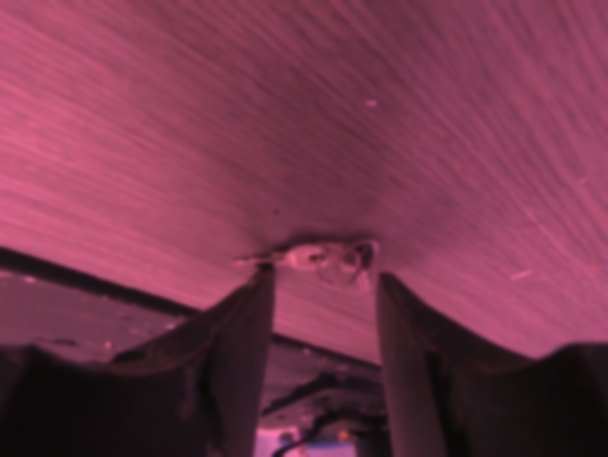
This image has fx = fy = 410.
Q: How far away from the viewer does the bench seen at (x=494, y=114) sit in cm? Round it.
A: ~10 centimetres
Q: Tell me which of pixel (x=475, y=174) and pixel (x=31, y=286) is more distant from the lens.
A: Pixel (x=31, y=286)
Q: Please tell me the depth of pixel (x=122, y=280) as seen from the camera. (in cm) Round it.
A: ~15 centimetres
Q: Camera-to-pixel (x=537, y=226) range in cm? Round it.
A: ~14 centimetres
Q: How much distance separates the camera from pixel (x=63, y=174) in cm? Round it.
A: ~11 centimetres
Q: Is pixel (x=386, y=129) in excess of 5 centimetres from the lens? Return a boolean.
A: True
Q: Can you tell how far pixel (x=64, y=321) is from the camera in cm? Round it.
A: ~16 centimetres
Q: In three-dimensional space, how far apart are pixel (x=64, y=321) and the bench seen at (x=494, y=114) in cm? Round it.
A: ~17 centimetres
